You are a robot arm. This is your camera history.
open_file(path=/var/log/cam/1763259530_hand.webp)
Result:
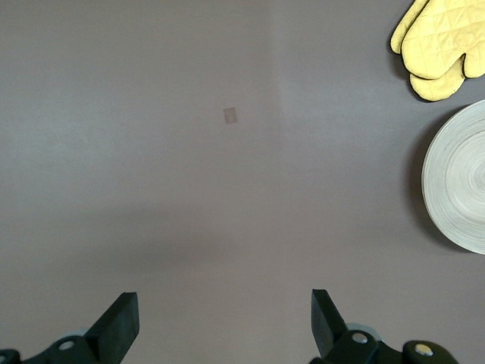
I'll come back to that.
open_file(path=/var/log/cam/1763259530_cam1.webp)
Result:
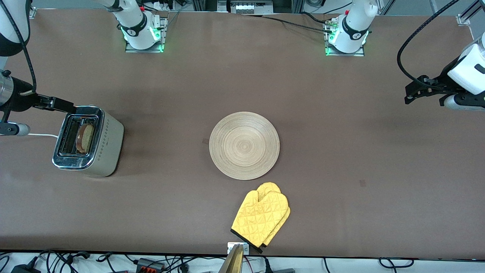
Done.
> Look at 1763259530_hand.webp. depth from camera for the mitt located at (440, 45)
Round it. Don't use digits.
fifty-three centimetres
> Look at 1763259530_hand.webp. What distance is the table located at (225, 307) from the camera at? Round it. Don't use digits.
sixty-two centimetres
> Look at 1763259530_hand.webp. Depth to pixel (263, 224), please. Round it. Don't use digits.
sixty centimetres
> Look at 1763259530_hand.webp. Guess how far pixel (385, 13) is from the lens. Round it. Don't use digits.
fifty-five centimetres
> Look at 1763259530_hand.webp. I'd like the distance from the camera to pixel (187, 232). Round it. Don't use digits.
sixty centimetres
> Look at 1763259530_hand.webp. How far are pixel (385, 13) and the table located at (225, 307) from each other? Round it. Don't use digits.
sixty-six centimetres
